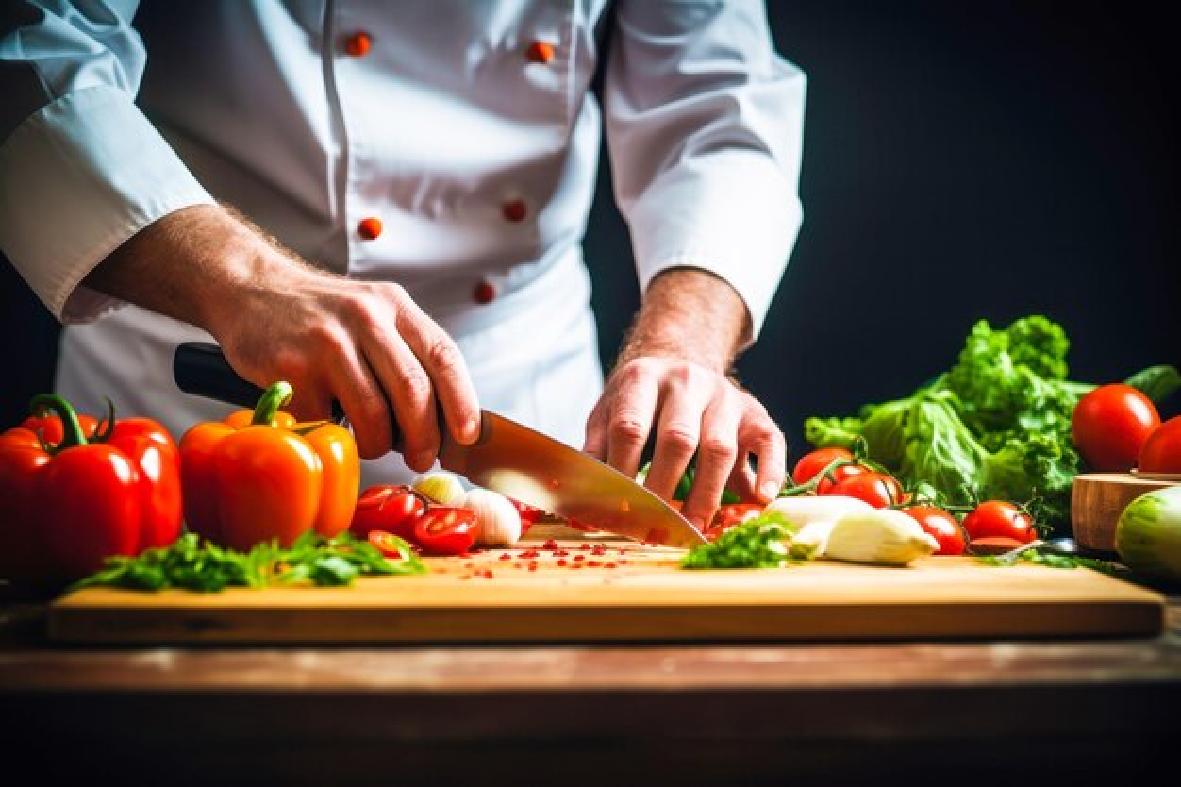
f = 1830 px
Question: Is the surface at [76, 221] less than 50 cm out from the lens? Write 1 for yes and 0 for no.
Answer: 0

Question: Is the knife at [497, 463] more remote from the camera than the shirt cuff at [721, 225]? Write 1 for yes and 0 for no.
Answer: 0

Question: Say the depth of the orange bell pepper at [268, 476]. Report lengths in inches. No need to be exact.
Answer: around 35 in

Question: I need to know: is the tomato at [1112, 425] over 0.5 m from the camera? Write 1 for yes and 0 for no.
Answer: 1

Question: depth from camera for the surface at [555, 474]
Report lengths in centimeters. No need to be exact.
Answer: around 99 cm

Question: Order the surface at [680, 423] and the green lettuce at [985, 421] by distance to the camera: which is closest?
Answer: the surface at [680, 423]

